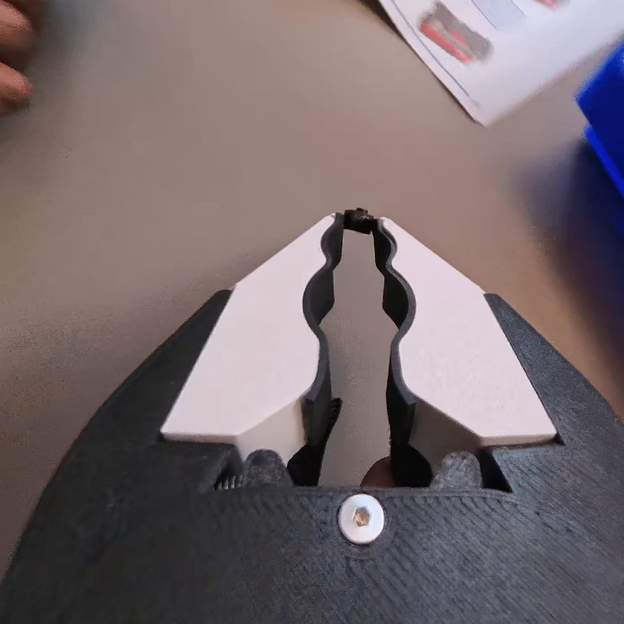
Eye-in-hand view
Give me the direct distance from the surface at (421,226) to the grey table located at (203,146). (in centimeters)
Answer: Around 11.2 cm
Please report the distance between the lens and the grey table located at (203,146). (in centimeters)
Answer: Around 18.4 cm
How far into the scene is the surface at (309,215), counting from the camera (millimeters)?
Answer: Around 177 mm
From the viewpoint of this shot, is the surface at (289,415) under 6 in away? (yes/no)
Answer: Yes
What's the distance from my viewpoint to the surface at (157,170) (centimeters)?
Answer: Around 18.5 cm
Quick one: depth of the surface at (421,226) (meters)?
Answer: Around 0.172 m
